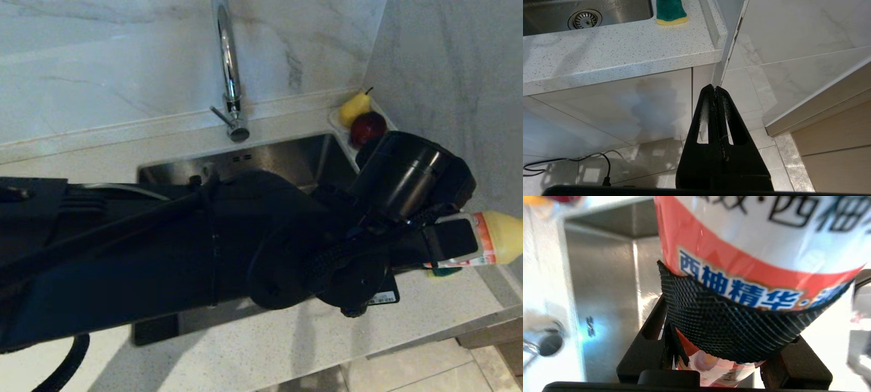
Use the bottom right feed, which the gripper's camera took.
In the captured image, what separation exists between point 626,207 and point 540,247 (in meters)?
0.270

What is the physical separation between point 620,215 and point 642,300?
28.1 cm

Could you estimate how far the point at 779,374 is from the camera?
0.252 feet

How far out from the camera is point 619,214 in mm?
340

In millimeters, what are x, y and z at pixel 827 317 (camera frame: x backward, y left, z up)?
(-206, -154, -25)

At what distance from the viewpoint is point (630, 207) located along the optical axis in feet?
1.010

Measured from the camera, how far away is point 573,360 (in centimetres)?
42.0

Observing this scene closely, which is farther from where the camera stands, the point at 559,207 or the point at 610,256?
the point at 610,256

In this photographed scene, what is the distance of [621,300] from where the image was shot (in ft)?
1.679

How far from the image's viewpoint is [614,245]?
483 millimetres

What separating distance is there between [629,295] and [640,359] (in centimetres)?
50.0

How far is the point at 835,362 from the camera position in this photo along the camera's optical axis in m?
0.209

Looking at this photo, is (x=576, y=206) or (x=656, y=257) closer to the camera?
(x=576, y=206)

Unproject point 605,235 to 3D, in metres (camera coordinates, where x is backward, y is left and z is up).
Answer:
(-0.456, 0.239, 0.156)

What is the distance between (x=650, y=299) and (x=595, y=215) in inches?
10.78

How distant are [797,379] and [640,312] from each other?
552mm

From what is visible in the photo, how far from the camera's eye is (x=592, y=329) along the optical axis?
43.9cm

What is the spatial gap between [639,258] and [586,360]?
1.028 feet

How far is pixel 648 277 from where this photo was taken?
55.0cm

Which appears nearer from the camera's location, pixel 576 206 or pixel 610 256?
pixel 576 206

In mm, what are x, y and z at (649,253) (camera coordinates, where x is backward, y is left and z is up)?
(-535, 146, 129)
